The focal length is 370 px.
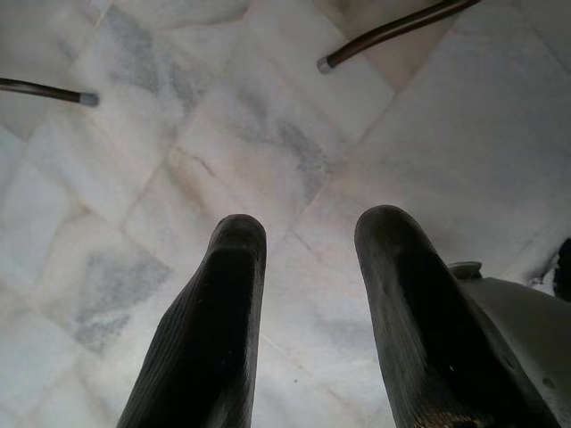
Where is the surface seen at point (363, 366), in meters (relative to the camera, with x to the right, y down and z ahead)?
(0.133, 0.267, 0.641)

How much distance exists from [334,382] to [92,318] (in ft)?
1.616

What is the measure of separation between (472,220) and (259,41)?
477 millimetres

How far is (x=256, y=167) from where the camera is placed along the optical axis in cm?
65.9

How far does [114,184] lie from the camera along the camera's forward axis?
714 millimetres

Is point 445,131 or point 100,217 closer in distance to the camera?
point 445,131

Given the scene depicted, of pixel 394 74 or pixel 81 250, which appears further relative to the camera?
pixel 81 250

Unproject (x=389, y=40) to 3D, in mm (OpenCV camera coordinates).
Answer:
(168, -287, 603)

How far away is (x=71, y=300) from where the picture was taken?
74.7cm

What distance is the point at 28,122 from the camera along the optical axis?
29.90 inches

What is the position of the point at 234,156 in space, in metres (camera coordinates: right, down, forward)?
(-0.097, -0.105, 0.666)

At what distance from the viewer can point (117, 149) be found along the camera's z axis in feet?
2.330

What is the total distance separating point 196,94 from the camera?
26.53 inches

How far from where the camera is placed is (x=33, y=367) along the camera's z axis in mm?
776

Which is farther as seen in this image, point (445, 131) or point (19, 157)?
point (19, 157)

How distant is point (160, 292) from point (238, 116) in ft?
1.195

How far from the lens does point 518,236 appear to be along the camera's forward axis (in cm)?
58.8

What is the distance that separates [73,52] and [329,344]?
2.476ft

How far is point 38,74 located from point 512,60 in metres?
0.890

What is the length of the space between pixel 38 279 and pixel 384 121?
754 millimetres

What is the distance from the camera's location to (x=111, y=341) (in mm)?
733
